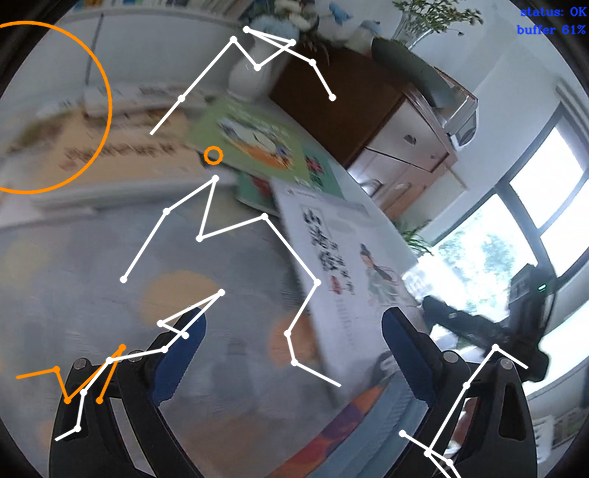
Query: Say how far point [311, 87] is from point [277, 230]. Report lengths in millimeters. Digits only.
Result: 453
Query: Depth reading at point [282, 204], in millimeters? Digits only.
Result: 225
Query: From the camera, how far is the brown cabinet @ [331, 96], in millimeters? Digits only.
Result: 438
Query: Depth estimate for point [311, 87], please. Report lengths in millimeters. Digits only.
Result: 466
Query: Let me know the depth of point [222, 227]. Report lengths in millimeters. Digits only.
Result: 198
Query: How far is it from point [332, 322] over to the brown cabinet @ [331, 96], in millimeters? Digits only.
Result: 487
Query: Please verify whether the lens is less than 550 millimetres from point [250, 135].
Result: yes
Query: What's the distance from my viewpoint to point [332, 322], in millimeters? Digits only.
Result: 189
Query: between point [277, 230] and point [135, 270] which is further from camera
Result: point [277, 230]
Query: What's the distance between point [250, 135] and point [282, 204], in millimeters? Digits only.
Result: 139
